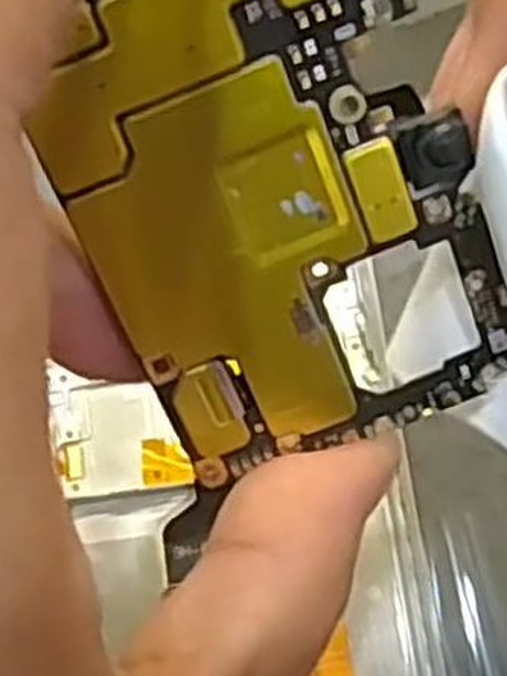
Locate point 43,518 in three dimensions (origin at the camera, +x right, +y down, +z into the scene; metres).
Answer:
(-0.014, 0.012, 0.073)

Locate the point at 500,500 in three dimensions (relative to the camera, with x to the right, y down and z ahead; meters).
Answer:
(0.048, 0.032, 0.208)

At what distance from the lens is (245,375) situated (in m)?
0.129

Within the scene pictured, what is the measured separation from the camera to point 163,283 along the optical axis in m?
0.124

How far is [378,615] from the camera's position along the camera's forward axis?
199 mm

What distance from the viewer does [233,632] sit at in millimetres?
113

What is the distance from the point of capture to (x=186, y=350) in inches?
5.01

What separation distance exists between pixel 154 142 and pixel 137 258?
1.3 cm

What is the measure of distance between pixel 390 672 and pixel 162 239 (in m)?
0.109

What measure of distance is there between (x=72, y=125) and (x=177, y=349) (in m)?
0.028

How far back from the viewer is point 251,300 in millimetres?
125

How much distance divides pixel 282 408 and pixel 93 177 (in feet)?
0.115

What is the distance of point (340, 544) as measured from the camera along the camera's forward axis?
0.124m

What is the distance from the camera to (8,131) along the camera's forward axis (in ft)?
0.232

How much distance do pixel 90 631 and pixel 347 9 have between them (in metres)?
0.070

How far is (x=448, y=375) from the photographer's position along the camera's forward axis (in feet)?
0.433

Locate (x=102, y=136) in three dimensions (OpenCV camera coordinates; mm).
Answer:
(-16, -21, 117)
